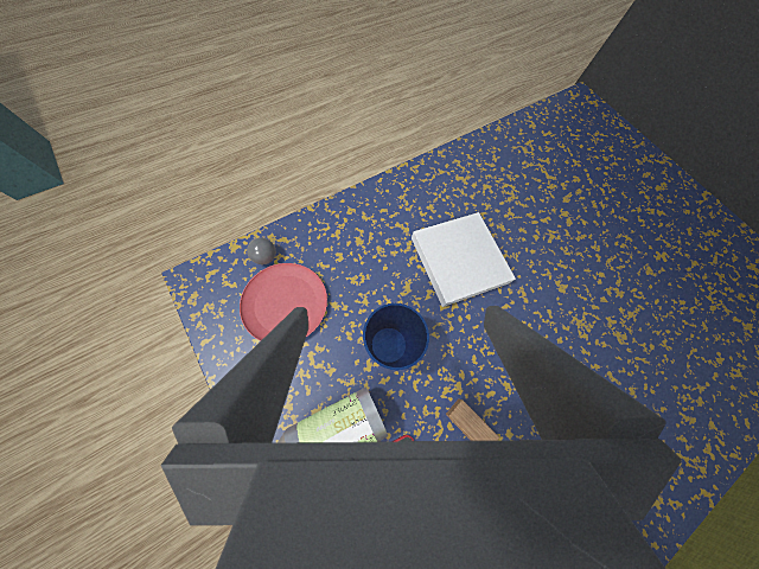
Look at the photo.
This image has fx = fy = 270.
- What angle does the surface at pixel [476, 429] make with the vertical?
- 89°.
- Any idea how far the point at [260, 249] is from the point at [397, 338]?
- 0.250 metres.
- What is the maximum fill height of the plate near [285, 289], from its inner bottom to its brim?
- 0.010 metres.
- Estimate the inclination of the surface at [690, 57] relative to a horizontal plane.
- 90°.
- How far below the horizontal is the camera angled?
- 70°.
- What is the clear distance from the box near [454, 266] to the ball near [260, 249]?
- 0.229 metres.
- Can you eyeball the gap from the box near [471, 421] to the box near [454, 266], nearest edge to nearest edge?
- 0.139 metres.
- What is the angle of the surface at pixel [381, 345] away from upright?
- 90°.
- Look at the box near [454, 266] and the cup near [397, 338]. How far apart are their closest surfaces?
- 0.076 metres.
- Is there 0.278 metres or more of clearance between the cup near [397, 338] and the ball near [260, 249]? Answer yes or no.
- No.
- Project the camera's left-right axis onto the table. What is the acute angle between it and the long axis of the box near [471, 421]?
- 46°.
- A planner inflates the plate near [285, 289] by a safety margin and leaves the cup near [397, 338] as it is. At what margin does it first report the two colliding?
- 0.077 metres.
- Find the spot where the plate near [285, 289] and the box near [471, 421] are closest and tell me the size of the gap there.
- 0.225 metres.
